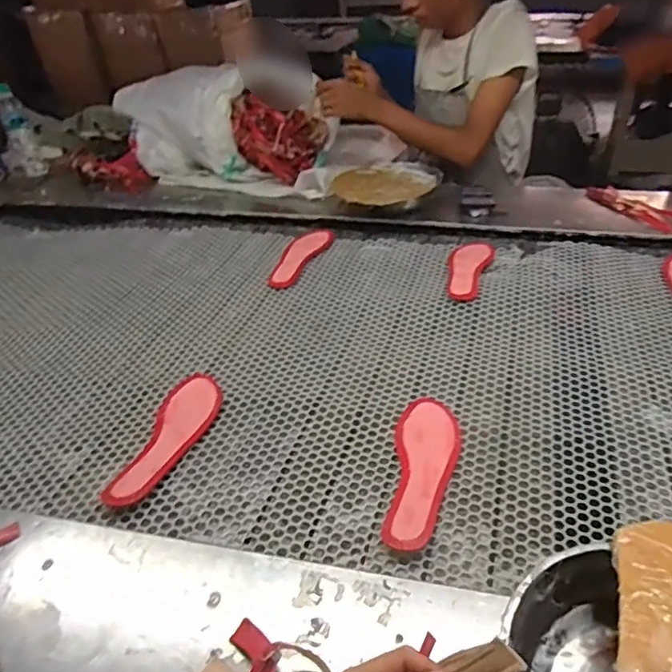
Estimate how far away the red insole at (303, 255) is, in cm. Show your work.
Opposite edges: (328, 229), (271, 288)
Physical span: about 16.8 cm
Span in the image = sqrt((328 - 271)^2 + (288 - 229)^2) = 82 px
Focal length: about 550 px
Distance from the camera = focal length * physical span / span in the image = 550 * 16.8 / 82 = 112.7 cm
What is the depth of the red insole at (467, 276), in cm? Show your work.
Opposite edges: (480, 242), (453, 300)
Physical span: about 12.1 cm
Span in the image = sqrt((480 - 453)^2 + (300 - 242)^2) = 64 px
Distance from the camera = focal length * physical span / span in the image = 550 * 12.1 / 64 = 104.0 cm
